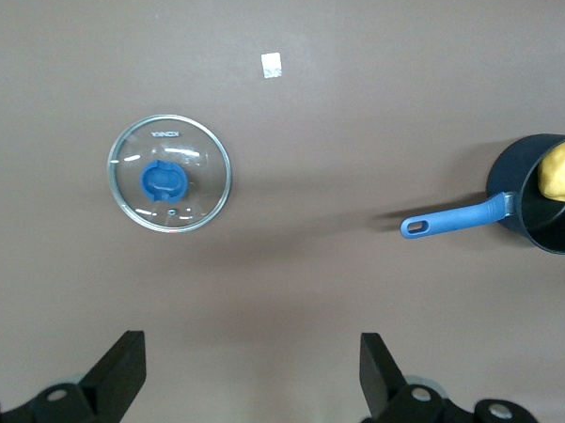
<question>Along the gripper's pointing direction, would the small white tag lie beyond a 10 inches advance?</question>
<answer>Yes.</answer>
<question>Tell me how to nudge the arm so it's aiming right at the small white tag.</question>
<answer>0.0 inches right / 8.6 inches up.</answer>
